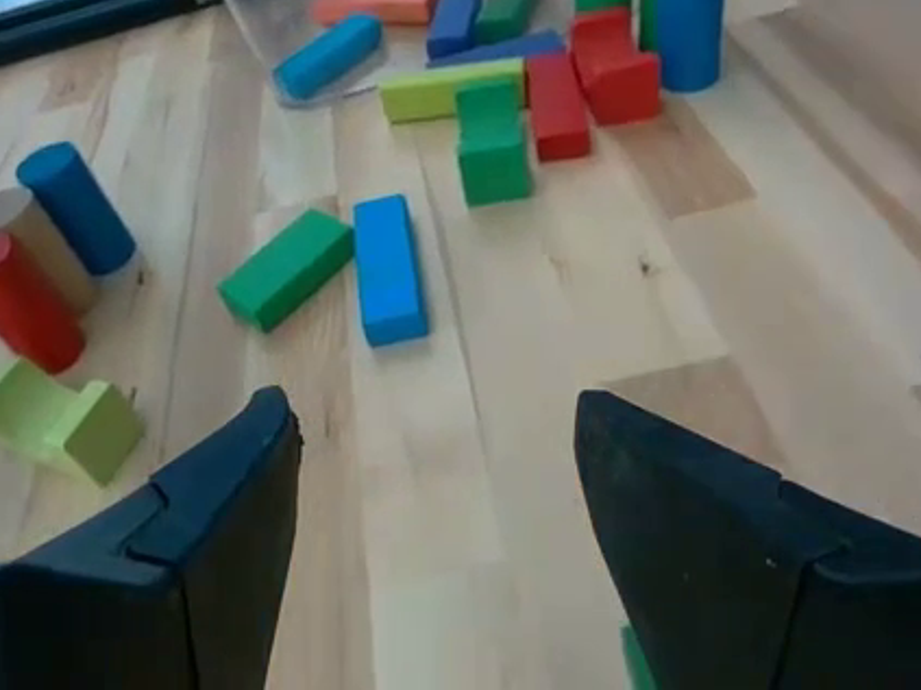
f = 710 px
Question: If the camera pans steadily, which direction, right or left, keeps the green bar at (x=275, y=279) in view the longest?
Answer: left

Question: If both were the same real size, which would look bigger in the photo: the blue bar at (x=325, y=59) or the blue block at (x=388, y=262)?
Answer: the blue block

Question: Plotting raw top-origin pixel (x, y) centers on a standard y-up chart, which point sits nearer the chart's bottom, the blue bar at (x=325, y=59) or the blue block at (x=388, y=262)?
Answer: the blue bar

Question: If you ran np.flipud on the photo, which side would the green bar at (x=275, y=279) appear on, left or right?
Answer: left

